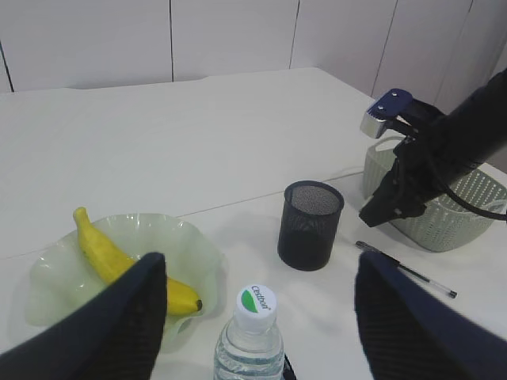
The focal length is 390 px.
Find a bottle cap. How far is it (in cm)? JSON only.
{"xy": [256, 301], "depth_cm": 29.2}
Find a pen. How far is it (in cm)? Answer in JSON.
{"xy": [360, 245], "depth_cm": 61.1}
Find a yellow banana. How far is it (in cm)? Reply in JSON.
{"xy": [106, 257], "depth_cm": 49.5}
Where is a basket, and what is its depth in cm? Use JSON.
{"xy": [446, 227], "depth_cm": 57.3}
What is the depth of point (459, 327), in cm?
7.8
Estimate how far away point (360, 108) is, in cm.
106.9
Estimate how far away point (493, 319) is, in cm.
51.8
